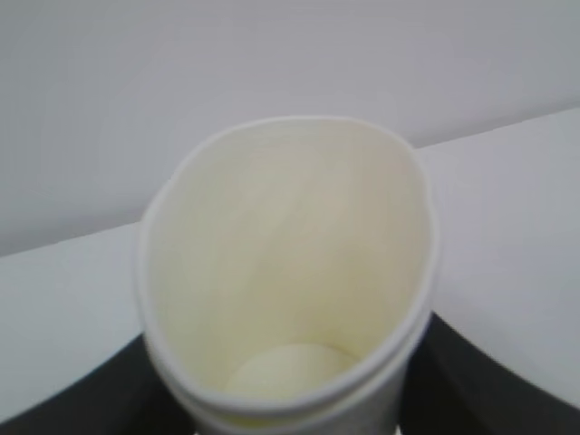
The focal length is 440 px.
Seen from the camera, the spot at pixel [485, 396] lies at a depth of 2.7 inches.
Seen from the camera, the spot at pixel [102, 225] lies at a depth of 14.8 inches.
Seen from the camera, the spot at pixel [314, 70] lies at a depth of 15.4 inches.
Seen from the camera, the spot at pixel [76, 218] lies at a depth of 14.4 inches.
